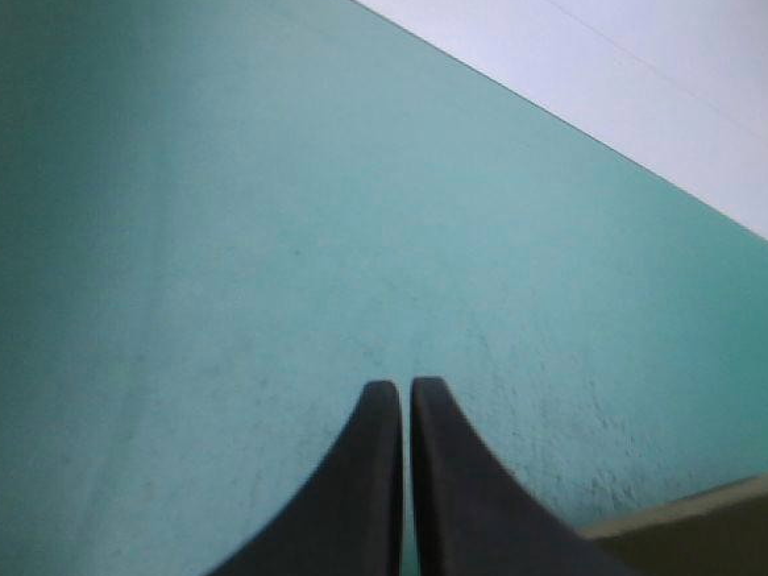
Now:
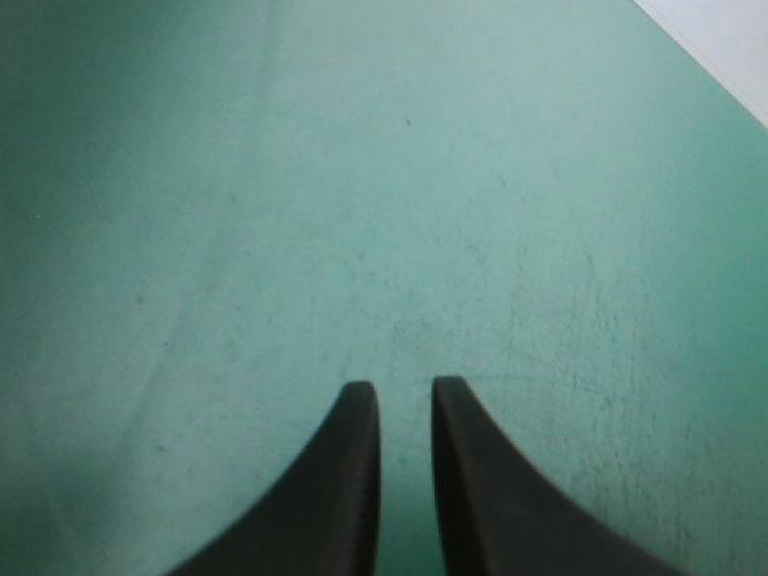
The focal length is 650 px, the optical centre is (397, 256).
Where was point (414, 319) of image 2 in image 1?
[316, 429]
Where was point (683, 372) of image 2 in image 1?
[583, 426]
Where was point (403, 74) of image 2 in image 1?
[292, 213]
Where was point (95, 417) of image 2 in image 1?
[34, 568]
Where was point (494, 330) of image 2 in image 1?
hidden
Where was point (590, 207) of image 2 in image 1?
[480, 293]
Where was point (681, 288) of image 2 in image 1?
[576, 348]
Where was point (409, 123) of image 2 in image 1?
[300, 255]
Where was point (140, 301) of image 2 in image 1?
[65, 463]
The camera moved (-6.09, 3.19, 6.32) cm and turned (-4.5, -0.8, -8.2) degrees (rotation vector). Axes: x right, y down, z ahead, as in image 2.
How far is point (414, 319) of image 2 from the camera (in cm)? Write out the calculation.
In image 1: (316, 429)
Lens distortion: small
With the camera's turn undone = (316, 429) rotated by (4.5, 0.8, 8.2) degrees = (307, 363)
Shift in x = 307 − 414 = -107 px
Pixels from centre = 307 − 397 = -90 px
Depth = (focal length × move right − pixels from centre × move ahead) ÷ shift = (650 × (-6.09) − (-90) × 6.32) ÷ (-107) = (-3958.5 − (-568.8)) ÷ (-107) = -3389.7 ÷ (-107) = 31.7 cm
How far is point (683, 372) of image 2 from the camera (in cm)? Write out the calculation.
In image 1: (583, 426)
Lens distortion: small
With the camera's turn undone = (583, 426) rotated by (4.5, 0.8, 8.2) degrees = (567, 398)
Shift in x = 567 − 683 = -116 px
Pixels from centre = 567 − 397 = 170 px
Depth = (focal length × move right − pixels from centre × move ahead) ÷ shift = (650 × (-6.09) − 170 × 6.32) ÷ (-116) = (-3958.5 − 1074.4) ÷ (-116) = -5032.9 ÷ (-116) = 43.4 cm
